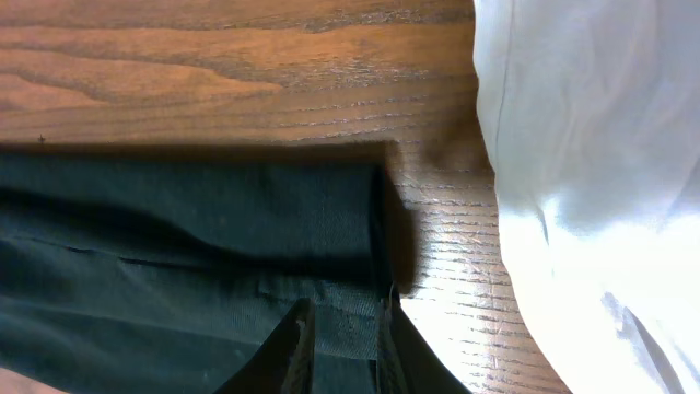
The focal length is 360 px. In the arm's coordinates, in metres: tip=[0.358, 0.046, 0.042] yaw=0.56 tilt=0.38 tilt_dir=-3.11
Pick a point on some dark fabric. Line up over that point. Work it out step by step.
Dark fabric: at (164, 256)
Where the gripper would land: (388, 254)
Gap right in the picture: about -0.113 m
Gap up in the picture: about -0.016 m
Picture right, in the arm's axes = (cos(yaw), sin(yaw)) = (cos(0.56), sin(0.56)) = (0.847, 0.531)
Picture up, in the arm's axes = (-sin(yaw), cos(yaw)) = (-0.531, 0.847)
Move = gap right * picture right + gap up * picture up = -0.113 * (0.847, 0.531) + (-0.016) * (-0.531, 0.847) = (-0.087, -0.074) m
Target = tip + move = (0.358, 0.046) + (-0.087, -0.074) = (0.271, -0.028) m
Length of the move = sqrt((-0.087)^2 + (-0.074)^2) = 0.114 m
Lined up already (within 0.02 m)? 0.114 >= 0.02, so no
